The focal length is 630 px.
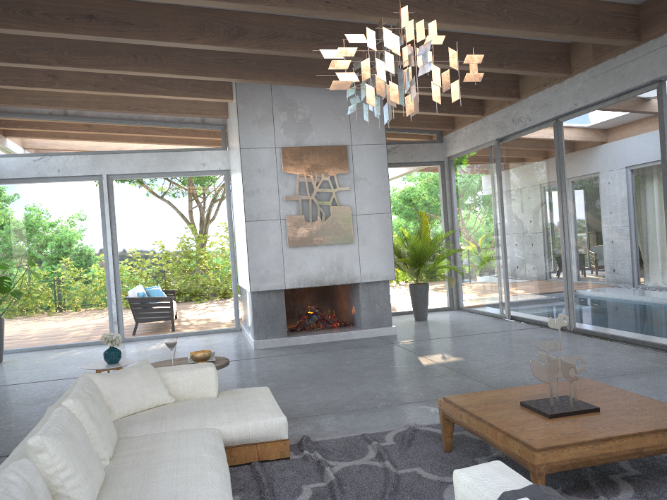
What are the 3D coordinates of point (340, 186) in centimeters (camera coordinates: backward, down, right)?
(-863, -88, 10)

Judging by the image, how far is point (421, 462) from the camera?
12.1 ft

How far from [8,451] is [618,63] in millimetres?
6713

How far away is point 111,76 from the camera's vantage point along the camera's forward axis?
8.42 m

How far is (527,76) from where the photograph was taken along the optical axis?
27.5 ft

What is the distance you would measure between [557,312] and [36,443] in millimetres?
7231

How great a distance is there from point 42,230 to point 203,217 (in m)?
2.47

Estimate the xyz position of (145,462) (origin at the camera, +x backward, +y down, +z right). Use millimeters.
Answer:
(-3076, 1048, -928)

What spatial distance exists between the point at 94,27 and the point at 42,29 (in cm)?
48

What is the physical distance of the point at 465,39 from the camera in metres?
7.13

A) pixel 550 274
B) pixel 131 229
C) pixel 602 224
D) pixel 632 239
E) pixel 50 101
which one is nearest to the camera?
pixel 632 239

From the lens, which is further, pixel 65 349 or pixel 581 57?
pixel 65 349

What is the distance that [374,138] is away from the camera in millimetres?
8749

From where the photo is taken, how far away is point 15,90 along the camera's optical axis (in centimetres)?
917

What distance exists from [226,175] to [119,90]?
95.0 inches

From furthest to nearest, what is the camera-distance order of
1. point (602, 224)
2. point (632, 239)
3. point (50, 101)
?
1. point (50, 101)
2. point (602, 224)
3. point (632, 239)

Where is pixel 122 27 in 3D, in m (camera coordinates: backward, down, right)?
(-6.30, -2.23, -2.12)

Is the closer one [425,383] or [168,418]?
[168,418]

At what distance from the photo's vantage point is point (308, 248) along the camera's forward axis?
336 inches

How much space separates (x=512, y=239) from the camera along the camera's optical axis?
9.39 metres

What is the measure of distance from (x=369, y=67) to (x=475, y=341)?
5434 mm

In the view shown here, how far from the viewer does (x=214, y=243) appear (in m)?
10.4

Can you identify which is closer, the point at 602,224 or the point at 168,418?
the point at 168,418
